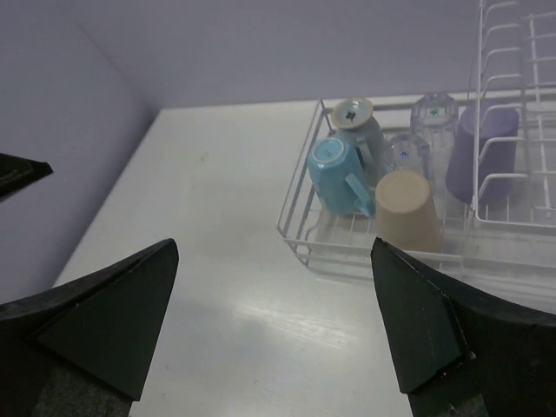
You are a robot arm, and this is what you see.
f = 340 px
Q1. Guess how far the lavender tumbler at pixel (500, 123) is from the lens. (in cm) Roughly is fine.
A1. 38 centimetres

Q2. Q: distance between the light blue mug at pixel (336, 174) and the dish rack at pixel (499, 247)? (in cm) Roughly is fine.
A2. 26 centimetres

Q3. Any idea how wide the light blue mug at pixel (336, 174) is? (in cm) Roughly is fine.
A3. 7 centimetres

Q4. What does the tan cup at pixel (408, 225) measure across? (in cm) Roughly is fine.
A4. 6 centimetres

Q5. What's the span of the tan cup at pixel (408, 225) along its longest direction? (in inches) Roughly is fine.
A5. 4 inches

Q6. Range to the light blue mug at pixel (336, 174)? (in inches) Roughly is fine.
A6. 19 inches

